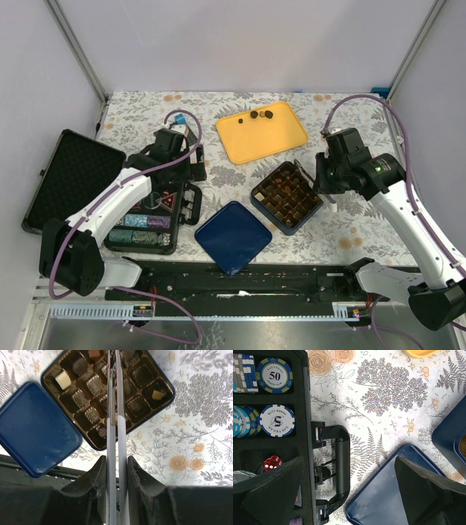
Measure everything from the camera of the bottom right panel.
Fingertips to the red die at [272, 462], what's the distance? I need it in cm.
11.1 cm.

